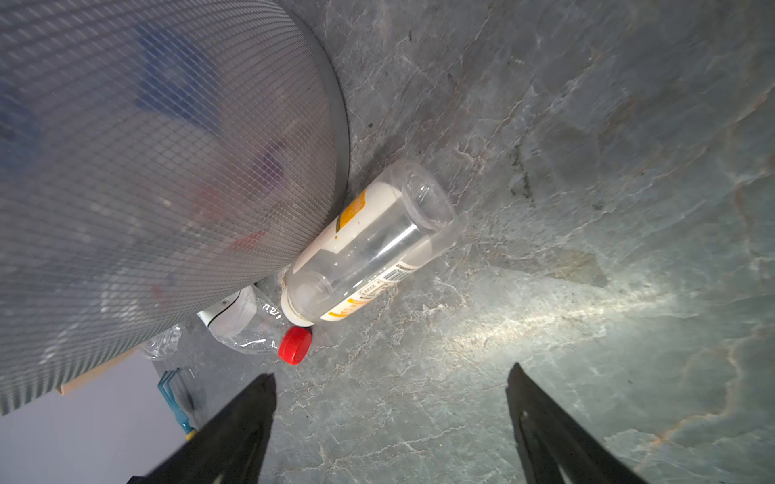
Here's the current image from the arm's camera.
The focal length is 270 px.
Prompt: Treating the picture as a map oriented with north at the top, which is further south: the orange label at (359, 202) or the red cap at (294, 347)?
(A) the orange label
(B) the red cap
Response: B

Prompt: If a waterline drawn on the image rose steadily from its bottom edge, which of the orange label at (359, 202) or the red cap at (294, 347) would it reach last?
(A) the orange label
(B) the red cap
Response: A

